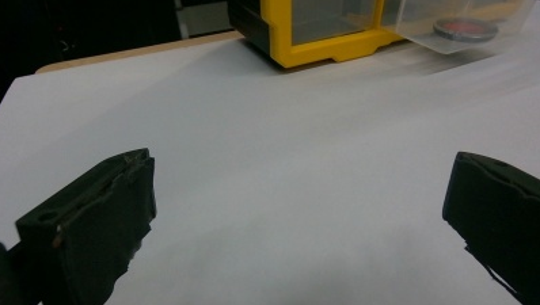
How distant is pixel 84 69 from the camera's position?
13.87 inches

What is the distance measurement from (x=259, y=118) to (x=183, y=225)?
11.8 centimetres

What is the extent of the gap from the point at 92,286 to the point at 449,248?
0.522 ft

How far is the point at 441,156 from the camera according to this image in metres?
0.21

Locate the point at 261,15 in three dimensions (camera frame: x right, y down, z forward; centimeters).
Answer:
(-0.9, -13.4, 28.6)

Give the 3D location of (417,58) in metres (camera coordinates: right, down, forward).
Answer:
(0.171, -0.109, 0.338)

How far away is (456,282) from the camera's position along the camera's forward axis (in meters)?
0.14

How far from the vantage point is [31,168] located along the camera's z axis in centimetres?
21.4

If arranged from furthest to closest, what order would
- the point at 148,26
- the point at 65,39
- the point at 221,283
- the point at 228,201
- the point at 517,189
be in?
the point at 148,26, the point at 65,39, the point at 228,201, the point at 221,283, the point at 517,189

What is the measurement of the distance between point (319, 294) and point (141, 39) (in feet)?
5.09

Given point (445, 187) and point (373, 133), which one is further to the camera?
point (373, 133)

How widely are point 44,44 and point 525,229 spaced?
4.632 ft

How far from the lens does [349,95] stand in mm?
278

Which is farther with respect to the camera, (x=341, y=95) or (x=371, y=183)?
(x=341, y=95)

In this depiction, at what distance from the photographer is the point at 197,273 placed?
0.15 m

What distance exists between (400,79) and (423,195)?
0.537ft

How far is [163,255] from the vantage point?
0.15m

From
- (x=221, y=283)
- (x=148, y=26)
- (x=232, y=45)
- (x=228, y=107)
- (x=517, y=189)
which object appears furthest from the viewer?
(x=148, y=26)

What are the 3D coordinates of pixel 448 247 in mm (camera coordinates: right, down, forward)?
(93, 49, 152)

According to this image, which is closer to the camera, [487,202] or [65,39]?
[487,202]

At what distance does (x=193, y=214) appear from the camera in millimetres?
175

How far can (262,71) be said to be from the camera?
0.33 meters

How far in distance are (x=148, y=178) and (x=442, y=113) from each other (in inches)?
9.79
